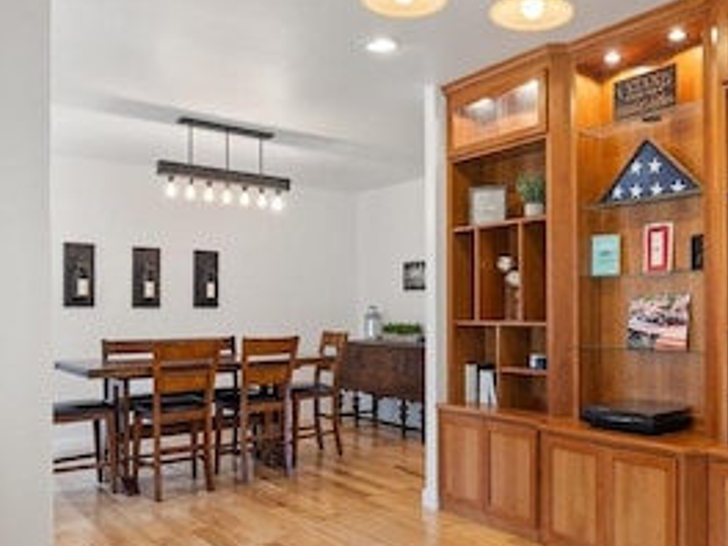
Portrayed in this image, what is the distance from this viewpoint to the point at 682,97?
337 centimetres

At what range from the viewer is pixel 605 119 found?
3793mm

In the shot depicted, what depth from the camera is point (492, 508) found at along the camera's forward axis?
12.9 feet

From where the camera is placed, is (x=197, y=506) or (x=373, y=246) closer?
(x=197, y=506)

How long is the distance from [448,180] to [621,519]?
2.38 m

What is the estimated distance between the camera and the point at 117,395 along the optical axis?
532 centimetres

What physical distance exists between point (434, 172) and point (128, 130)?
9.04ft

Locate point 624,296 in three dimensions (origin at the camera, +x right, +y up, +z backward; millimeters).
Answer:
(1429, -129, -3652)

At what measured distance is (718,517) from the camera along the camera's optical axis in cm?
272

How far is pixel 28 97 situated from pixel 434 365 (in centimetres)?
259

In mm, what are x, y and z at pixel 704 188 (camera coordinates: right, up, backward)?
(1585, 387, -3082)

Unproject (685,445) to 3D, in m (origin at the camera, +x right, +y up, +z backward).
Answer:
(1.42, -0.76, -2.87)

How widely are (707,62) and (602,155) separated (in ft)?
2.76

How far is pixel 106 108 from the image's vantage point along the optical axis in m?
5.46

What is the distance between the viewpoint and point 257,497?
4.90 meters

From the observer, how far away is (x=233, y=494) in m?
5.02

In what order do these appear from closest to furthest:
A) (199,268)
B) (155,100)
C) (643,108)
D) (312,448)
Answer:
(643,108) < (155,100) < (312,448) < (199,268)

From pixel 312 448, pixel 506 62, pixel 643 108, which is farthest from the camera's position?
pixel 312 448

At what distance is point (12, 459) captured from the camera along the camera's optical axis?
323 centimetres

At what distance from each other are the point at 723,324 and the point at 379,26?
7.41 feet

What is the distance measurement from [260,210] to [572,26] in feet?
17.0

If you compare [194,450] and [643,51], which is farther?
[194,450]

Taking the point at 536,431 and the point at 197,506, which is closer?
the point at 536,431
